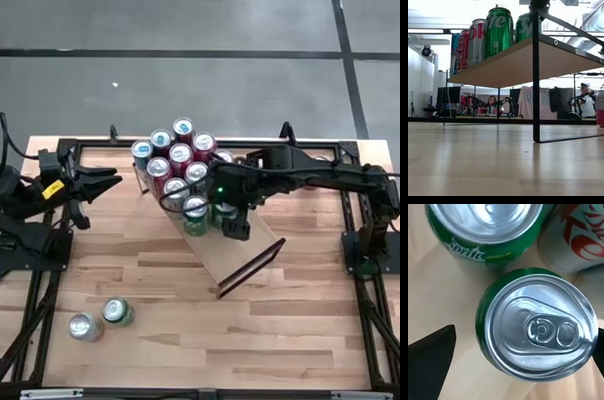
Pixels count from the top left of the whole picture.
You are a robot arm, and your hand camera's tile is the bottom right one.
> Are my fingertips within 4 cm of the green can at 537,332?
yes
